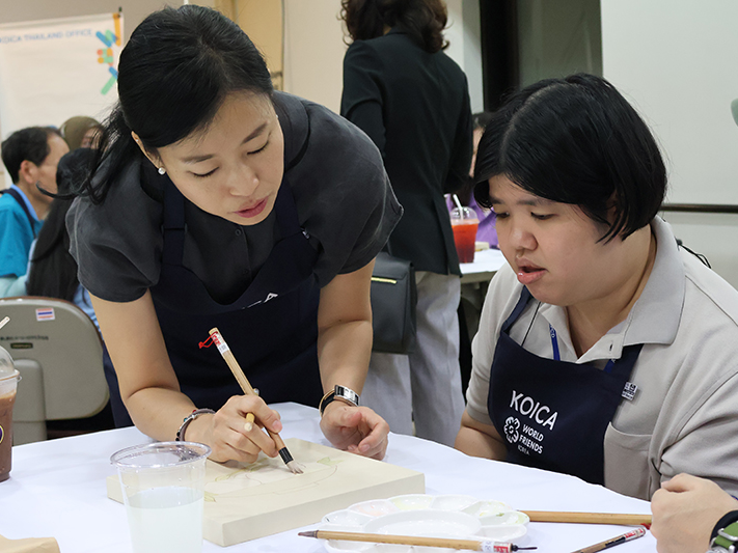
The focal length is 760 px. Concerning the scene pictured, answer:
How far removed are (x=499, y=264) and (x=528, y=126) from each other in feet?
6.86

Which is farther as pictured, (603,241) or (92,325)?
(92,325)

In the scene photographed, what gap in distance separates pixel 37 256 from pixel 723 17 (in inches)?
102

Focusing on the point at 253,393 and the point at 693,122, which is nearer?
the point at 253,393

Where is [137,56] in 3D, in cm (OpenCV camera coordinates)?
(-32, -30, 104)

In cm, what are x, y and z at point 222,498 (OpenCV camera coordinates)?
(-18, 27, 92)

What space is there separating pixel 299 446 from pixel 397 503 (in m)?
0.27

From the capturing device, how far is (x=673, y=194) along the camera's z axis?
3101 mm

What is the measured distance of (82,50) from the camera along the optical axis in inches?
181

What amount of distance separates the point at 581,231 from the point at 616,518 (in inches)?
16.5

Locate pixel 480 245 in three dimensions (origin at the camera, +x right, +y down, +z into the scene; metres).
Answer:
(0.53, -0.15, 3.63)

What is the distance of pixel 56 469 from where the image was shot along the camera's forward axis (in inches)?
45.0

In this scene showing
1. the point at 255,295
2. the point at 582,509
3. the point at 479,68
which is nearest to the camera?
the point at 582,509

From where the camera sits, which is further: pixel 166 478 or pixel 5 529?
pixel 5 529

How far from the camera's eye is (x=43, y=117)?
462 cm

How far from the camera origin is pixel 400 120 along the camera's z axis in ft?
7.82

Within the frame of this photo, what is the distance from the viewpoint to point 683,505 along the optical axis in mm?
767

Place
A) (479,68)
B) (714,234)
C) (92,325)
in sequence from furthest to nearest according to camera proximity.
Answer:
(479,68) → (714,234) → (92,325)

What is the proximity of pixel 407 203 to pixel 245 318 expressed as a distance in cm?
113

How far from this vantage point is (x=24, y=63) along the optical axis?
4.60 meters

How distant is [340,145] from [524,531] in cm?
76

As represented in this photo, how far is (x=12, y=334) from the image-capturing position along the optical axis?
215 centimetres

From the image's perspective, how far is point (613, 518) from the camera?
2.76ft
